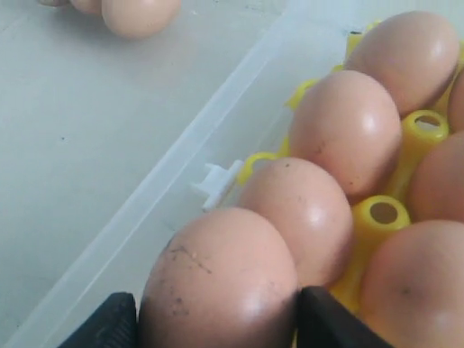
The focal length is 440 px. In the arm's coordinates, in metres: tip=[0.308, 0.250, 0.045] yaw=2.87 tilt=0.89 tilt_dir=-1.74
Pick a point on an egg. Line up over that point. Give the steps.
Egg: at (218, 310)
Spot straight below the gripper: (216, 323)
Offset right in the picture ≈ 0.002 m
Offset up in the picture ≈ -0.003 m
Picture right, in the arm's axes = (cos(yaw), sin(yaw)) = (cos(2.87), sin(2.87)) = (-0.963, 0.268)
Picture up, in the arm's axes = (-sin(yaw), cos(yaw)) = (-0.268, -0.963)
Move = offset right × picture right + offset up × picture up = 0.002 × (-0.963, 0.268) + (-0.003) × (-0.268, -0.963) = (-0.001, 0.003) m
Goal = tip + move = (0.308, 0.250) + (-0.001, 0.003) = (0.307, 0.253) m
Length of the move = √((-0.001)² + 0.003²) = 0.003 m
Lined up already (within 0.02 m)? 0.003 < 0.02, so yes
